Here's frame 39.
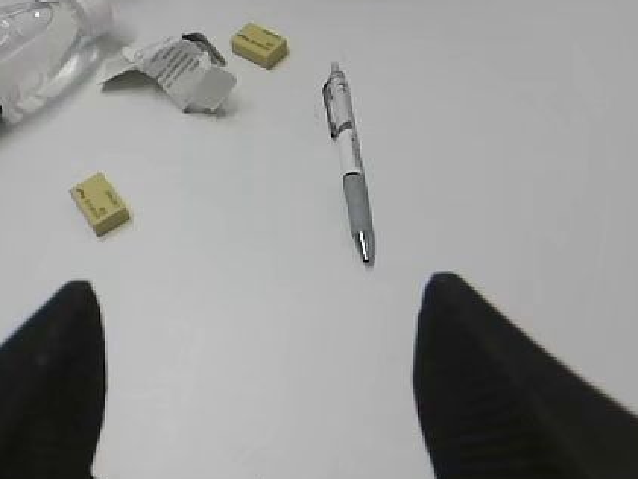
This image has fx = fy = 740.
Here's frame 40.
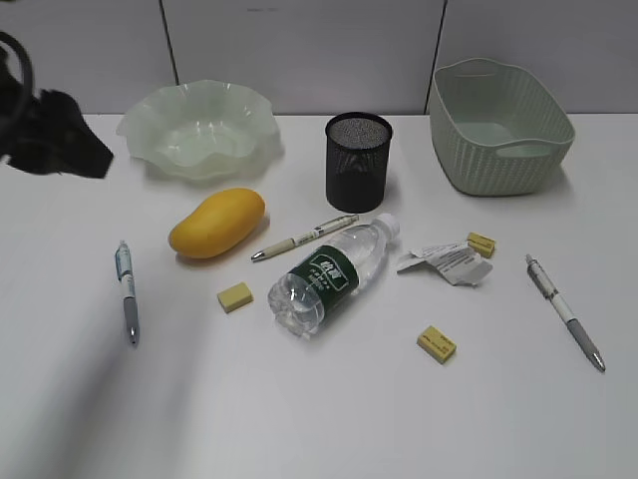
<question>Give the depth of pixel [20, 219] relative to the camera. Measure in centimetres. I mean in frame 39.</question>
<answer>Around 42.2 centimetres</answer>
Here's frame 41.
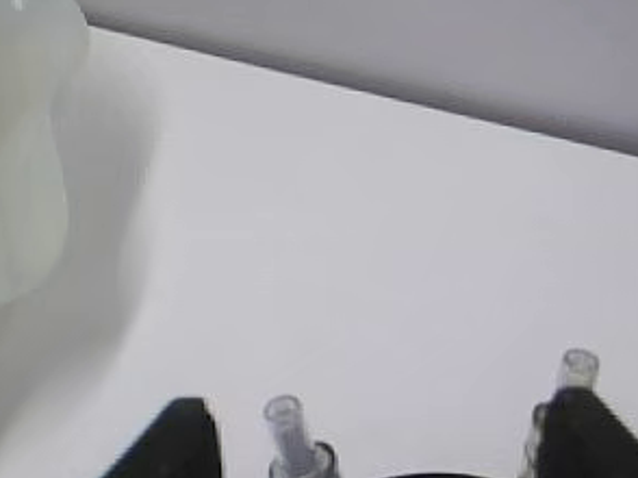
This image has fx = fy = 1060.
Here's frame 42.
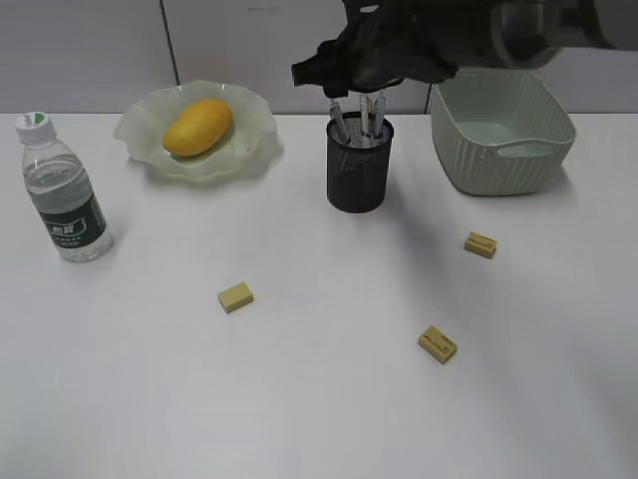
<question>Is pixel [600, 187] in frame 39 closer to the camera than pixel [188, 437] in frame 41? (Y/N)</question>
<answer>N</answer>
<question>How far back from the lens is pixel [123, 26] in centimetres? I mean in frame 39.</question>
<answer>Around 50.8 centimetres</answer>
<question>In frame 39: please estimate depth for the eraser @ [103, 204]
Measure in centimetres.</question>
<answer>Around 41.1 centimetres</answer>
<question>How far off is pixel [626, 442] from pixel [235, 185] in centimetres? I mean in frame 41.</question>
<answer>Around 24.0 centimetres</answer>
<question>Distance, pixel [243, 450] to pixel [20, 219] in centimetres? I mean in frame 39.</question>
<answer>Around 19.0 centimetres</answer>
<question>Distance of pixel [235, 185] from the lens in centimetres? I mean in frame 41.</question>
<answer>Around 33.2 centimetres</answer>
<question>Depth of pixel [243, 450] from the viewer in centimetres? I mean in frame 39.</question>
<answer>Around 34.6 centimetres</answer>
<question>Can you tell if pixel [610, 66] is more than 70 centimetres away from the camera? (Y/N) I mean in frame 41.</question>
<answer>N</answer>
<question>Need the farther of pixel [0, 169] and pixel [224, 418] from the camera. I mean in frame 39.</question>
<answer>Pixel [0, 169]</answer>
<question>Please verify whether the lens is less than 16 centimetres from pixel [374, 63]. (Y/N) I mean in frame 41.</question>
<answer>N</answer>
